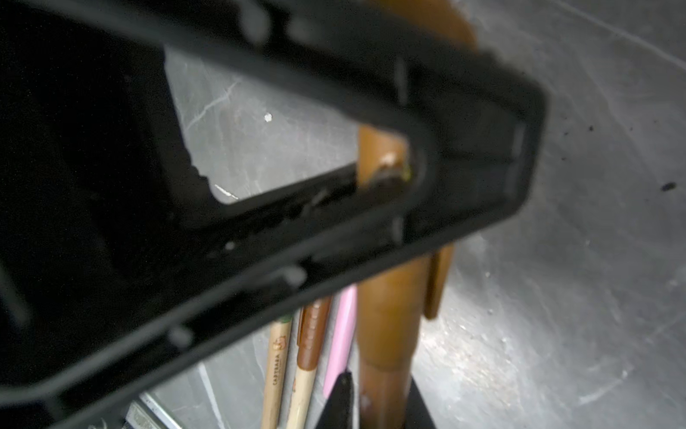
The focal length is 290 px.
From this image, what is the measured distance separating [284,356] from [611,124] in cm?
19.2

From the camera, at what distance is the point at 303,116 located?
159 millimetres

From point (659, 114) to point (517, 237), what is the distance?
65mm

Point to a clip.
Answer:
(438, 280)

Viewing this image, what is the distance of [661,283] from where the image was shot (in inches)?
4.04

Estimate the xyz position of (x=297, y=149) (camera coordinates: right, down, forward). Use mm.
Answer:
(-24, -33, 162)

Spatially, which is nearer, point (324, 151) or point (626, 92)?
point (626, 92)

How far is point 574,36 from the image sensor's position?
0.349ft

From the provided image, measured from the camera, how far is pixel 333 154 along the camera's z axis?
15.4 cm

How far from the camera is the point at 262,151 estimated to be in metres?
0.17

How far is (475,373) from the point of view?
136 mm

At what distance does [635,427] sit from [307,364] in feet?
0.51

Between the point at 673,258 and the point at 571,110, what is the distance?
0.221 feet

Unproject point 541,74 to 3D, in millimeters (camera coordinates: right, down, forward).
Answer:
(81, -54, 112)

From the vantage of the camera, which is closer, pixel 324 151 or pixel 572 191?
pixel 572 191

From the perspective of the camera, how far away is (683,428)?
104 mm

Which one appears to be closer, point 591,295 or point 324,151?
point 591,295

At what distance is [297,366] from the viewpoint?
0.545 feet
